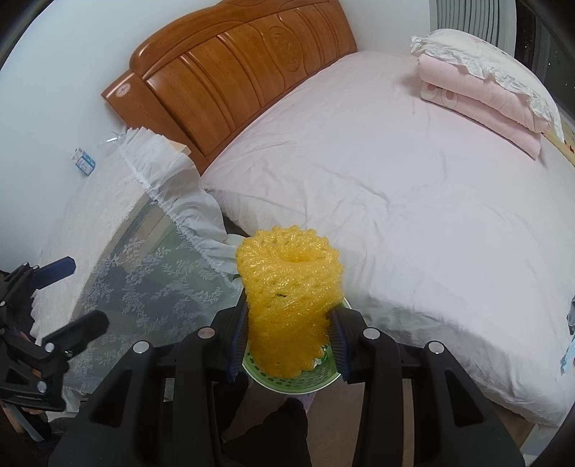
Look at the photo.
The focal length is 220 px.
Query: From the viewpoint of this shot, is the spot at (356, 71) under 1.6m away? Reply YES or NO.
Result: YES
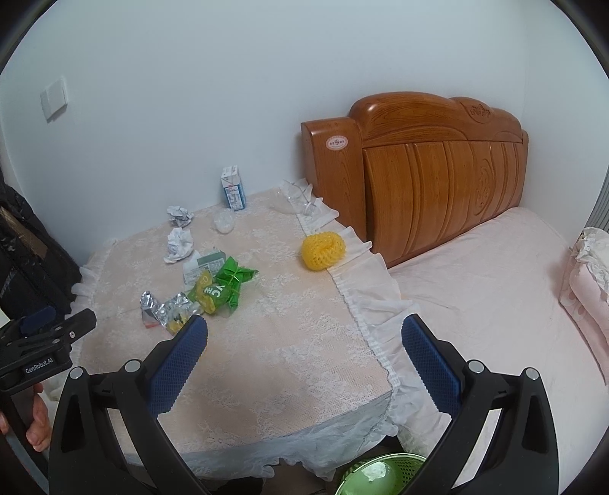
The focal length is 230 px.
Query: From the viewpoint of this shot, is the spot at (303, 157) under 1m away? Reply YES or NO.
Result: YES
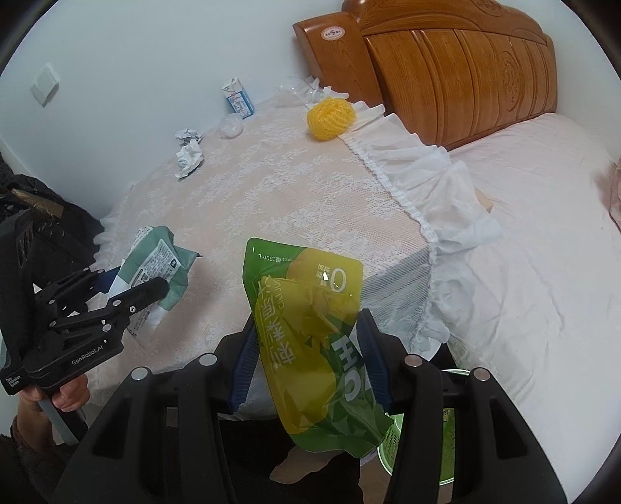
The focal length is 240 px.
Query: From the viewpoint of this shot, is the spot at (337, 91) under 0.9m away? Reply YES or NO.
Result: YES
